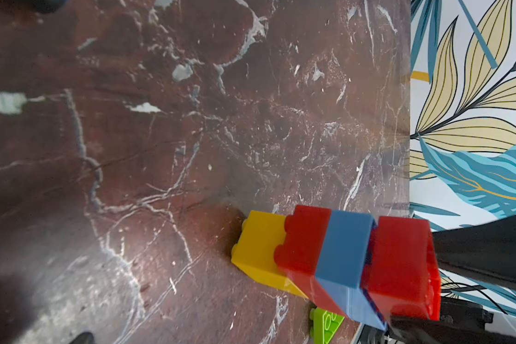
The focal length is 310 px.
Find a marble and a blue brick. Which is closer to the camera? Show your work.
Marble: pixel (43, 162), depth ≈ 10.3 cm
Blue brick: pixel (341, 258), depth ≈ 13.2 cm
Comparison: 10.3 < 13.2
Answer: marble
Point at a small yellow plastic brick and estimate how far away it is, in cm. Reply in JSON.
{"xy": [264, 225], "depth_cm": 17.4}
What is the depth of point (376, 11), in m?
0.412
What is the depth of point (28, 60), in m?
0.099
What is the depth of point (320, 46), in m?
0.276
